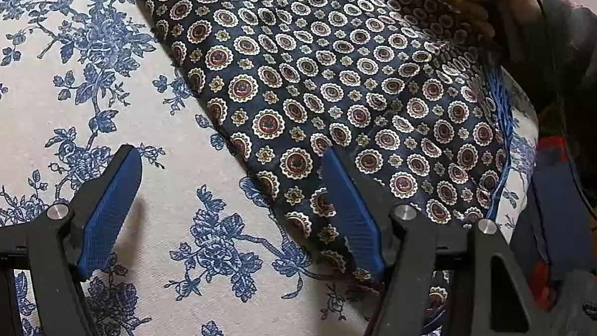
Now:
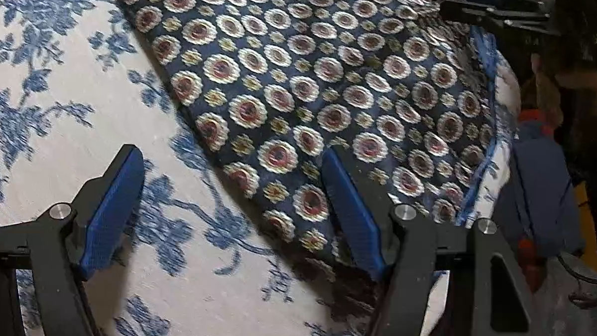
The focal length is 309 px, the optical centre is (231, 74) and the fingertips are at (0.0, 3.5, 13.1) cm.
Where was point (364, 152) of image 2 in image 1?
[398, 189]
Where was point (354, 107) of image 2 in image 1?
[385, 150]
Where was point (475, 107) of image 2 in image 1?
[488, 136]
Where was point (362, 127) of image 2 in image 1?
[395, 167]
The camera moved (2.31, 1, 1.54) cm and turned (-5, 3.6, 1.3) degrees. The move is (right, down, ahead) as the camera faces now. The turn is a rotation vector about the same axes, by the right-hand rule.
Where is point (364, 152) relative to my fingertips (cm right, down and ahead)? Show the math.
Same point in image 1: (398, 189)
Lens distortion: too large to triangulate
Depth ≈ 13.7 cm
Right of the camera ≈ 6.5 cm
Down from the camera ≈ 3.8 cm
Offset = (right, down, depth) - fingertips = (6.5, 3.8, 13.7) - (0.0, 3.5, 13.1) = (6.5, 0.3, 0.6) cm
Would the fingertips close on that exact spot? no
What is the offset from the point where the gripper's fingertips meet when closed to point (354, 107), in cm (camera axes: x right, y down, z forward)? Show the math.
Same point in image 1: (385, 150)
Lens distortion: too large to triangulate
Depth ≈ 15.4 cm
Right of the camera ≈ 6.6 cm
Down from the camera ≈ 1.8 cm
Offset = (right, down, depth) - fingertips = (6.6, 1.8, 15.4) - (0.0, 3.5, 13.1) = (6.6, -1.7, 2.3) cm
Would the fingertips close on that exact spot? no
